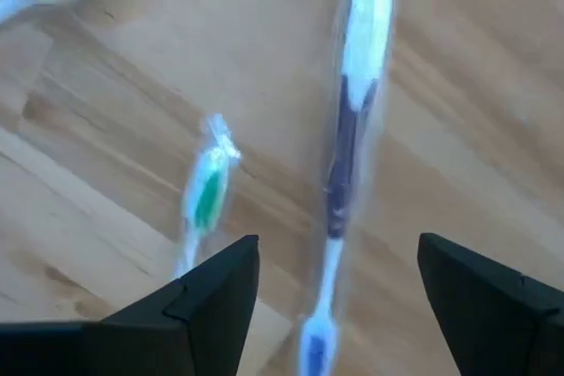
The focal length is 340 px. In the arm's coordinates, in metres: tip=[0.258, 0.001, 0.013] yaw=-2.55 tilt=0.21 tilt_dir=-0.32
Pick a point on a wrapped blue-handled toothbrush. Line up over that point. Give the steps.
Wrapped blue-handled toothbrush: at (339, 179)
Spot straight below the gripper: (348, 222)
Offset right in the image ≈ -0.004 m
Offset up in the image ≈ 0.017 m
Image right, in the arm's axes = (cos(yaw), sin(yaw)) = (cos(-2.55), sin(-2.55)) = (-0.830, -0.558)
Image up, in the arm's axes = (-sin(yaw), cos(yaw)) = (0.558, -0.830)
Move = offset right × image right + offset up × image up = -0.004 × (-0.830, -0.558) + 0.017 × (0.558, -0.830) = (0.013, -0.012) m
Goal = tip + move = (0.258, 0.001) + (0.013, -0.012) = (0.271, -0.011) m
Distance to move = √(0.013² + (-0.012)²) = 0.018 m
Lined up to begin with (within 0.02 m)? 0.018 < 0.02, so yes
